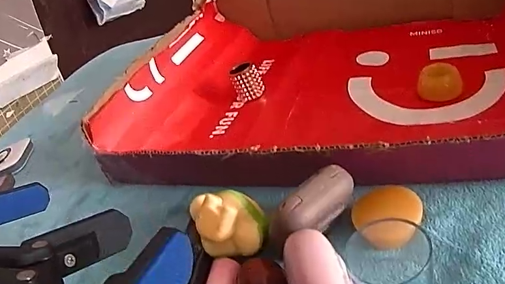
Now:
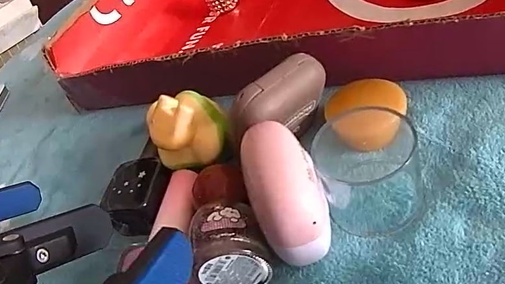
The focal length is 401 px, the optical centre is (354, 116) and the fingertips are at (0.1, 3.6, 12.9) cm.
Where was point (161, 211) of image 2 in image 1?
out of view
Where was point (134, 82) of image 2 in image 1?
[171, 167]
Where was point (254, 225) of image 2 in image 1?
out of view
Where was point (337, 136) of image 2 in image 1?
[363, 238]
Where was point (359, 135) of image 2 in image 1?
[382, 238]
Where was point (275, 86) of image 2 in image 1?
[312, 197]
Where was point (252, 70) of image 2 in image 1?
[285, 170]
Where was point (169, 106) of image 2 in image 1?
[215, 204]
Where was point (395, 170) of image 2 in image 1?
[413, 274]
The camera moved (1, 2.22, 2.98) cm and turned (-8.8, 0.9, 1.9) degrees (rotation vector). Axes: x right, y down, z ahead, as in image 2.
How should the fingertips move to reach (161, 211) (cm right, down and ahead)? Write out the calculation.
Match in image 1: out of view, so can't triangulate
Depth ~ 15.8 cm
Right of the camera ~ -8.5 cm
Down from the camera ~ 4.2 cm
Offset = (right, down, depth) - fingertips = (-8.5, 4.2, 15.8) - (0.1, 3.6, 12.9) = (-8.6, 0.6, 2.9) cm
Between the fingers? no
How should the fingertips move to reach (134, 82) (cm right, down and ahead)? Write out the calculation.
Match in image 1: (171, 167)
Lens distortion: too large to triangulate
Depth ~ 22.5 cm
Right of the camera ~ -13.9 cm
Down from the camera ~ -2.1 cm
Offset = (right, down, depth) - fingertips = (-13.9, -2.1, 22.5) - (0.1, 3.6, 12.9) = (-14.0, -5.7, 9.6) cm
Between the fingers? no
